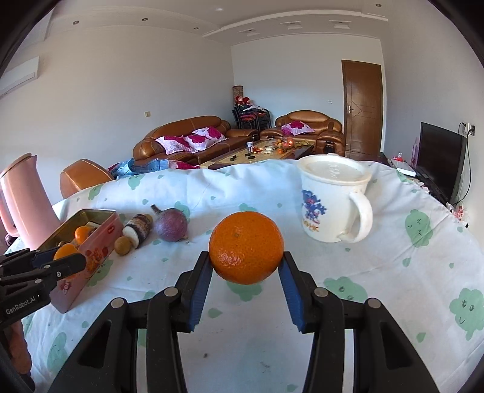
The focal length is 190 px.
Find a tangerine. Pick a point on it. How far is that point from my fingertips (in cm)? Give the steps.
Where the fingertips would meet: pixel (245, 259), depth ≈ 12.9 cm
Tangerine: pixel (246, 245), depth ≈ 10.1 cm
Ahead = object depth − fingertip depth = 10.1 − 12.9 = -2.8 cm
Right of the fingertips ≈ 0.0 cm
Down from the fingertips ≈ -1.6 cm
Total distance = √(ahead² + right² + down²) = √((-2.8)² + 0.0² + (-1.6)²) = 3.2 cm
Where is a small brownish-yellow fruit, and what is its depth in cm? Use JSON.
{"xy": [123, 243], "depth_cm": 23.7}
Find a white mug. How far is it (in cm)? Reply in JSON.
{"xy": [335, 182], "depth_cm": 17.8}
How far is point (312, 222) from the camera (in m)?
0.232
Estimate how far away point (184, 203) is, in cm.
32.8
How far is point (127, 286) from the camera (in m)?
0.187
